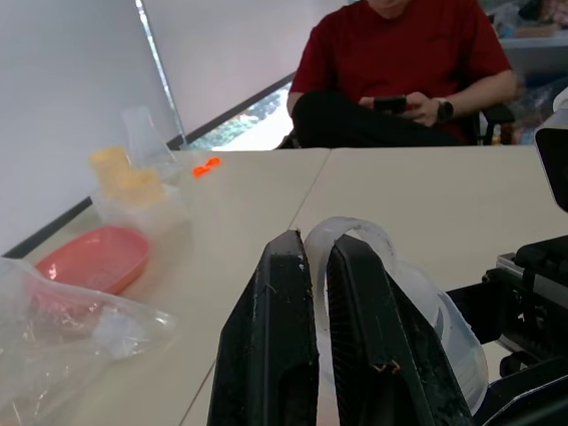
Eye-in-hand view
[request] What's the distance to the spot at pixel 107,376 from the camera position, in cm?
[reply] Roughly 36.4 cm.
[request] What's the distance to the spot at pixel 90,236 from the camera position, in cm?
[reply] Roughly 52.1 cm.
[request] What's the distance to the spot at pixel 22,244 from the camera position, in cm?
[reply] Roughly 67.1 cm.
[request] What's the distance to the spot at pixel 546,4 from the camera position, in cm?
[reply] Roughly 142.6 cm.
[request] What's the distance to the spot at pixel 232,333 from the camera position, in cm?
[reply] Roughly 6.9 cm.
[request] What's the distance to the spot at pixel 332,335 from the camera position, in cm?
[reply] Roughly 8.0 cm.
